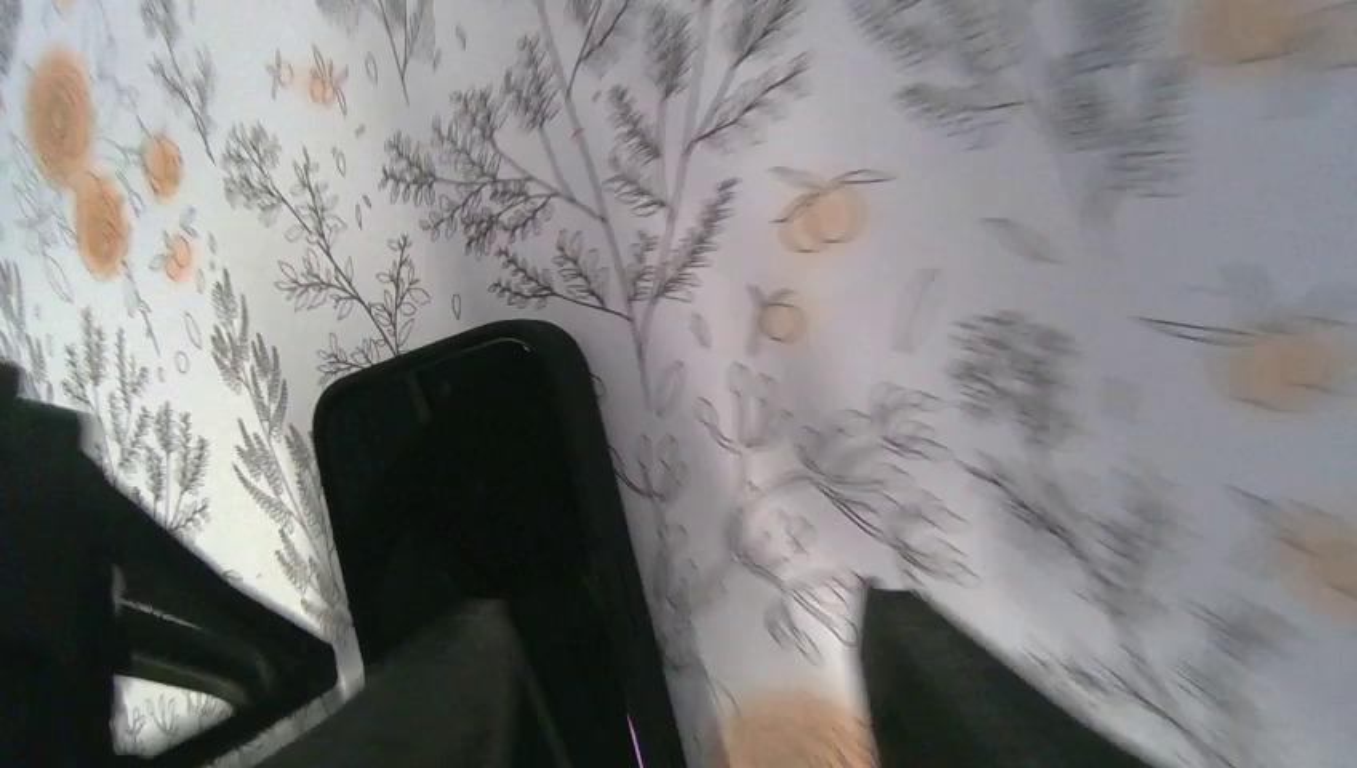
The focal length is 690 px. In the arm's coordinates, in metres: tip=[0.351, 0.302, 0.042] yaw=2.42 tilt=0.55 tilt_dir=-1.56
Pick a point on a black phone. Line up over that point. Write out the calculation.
Black phone: at (468, 480)
Where the gripper would land: (771, 563)
Offset right in the picture ≈ -0.064 m
Offset up in the picture ≈ 0.013 m
Picture right, in the arm's axes = (cos(yaw), sin(yaw)) = (cos(2.42), sin(2.42)) = (-0.751, 0.661)
Picture up, in the arm's axes = (-sin(yaw), cos(yaw)) = (-0.661, -0.751)
Move = offset right * picture right + offset up * picture up = -0.064 * (-0.751, 0.661) + 0.013 * (-0.661, -0.751) = (0.039, -0.052) m
Target = tip + move = (0.351, 0.302) + (0.039, -0.052) = (0.390, 0.250) m
Distance to move = sqrt(0.039^2 + (-0.052)^2) = 0.065 m
Lined up already (within 0.02 m)? 0.065 >= 0.02, so no
